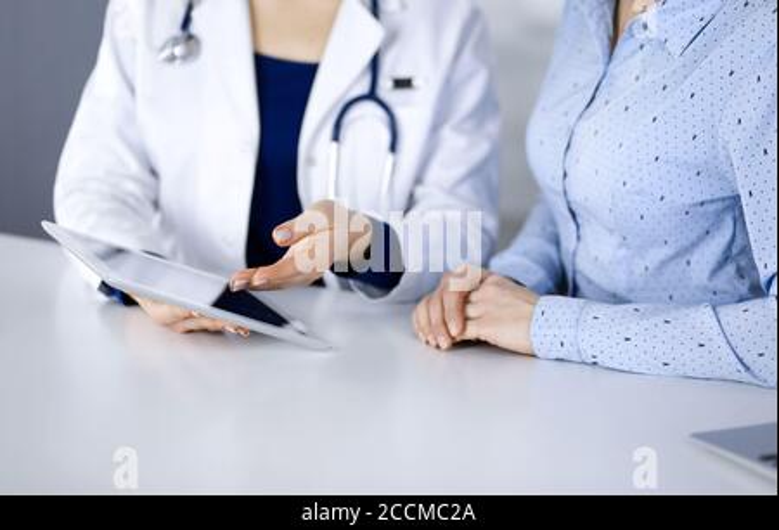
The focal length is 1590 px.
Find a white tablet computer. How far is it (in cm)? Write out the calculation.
Location: (182, 288)
Endpoints: (44, 229), (328, 347)
Span in the image = sqrt((328 - 44)^2 + (347 - 229)^2) = 308 px
Real span: about 25.9 cm
Distance from the camera = focal length * real span / span in the image = 1590 * 25.9 / 308 = 133.7 cm
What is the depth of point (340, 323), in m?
1.470
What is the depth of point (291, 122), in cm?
158.9
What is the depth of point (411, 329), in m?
1.460
